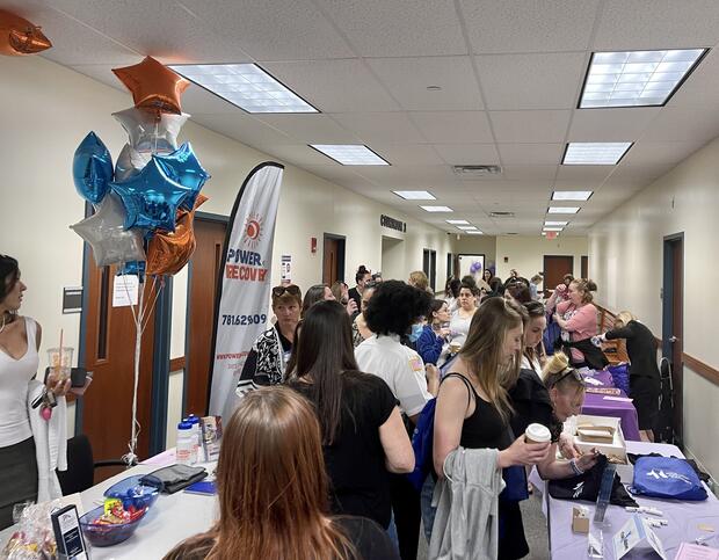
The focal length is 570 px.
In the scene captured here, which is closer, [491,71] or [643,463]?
[643,463]

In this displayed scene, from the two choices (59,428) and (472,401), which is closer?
(472,401)

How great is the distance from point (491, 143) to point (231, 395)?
3369 millimetres

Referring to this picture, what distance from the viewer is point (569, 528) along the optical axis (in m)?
2.20

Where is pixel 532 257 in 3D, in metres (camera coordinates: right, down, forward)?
(6.73, -0.85, 22.16)

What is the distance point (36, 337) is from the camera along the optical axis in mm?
2746

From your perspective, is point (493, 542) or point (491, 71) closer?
point (493, 542)

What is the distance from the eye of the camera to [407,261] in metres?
14.0

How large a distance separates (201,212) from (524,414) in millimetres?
3304

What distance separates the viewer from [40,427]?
255cm

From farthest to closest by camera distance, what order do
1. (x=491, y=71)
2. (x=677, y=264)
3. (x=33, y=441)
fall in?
(x=677, y=264), (x=491, y=71), (x=33, y=441)

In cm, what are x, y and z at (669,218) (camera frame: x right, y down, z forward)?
(347, -69, 639)

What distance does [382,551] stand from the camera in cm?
109

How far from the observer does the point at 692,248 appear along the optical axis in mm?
5352

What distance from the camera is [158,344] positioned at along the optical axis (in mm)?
4414

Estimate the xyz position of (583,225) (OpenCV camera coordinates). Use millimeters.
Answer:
(6103, -1482, 15531)

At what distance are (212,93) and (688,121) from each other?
11.4 ft

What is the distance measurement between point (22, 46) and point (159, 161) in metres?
0.80

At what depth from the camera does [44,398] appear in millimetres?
2494

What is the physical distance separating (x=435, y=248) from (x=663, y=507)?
16.1 m

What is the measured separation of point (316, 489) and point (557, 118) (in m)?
3.98

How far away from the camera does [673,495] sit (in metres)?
2.40

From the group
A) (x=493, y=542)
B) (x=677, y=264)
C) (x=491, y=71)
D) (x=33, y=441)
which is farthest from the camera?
(x=677, y=264)
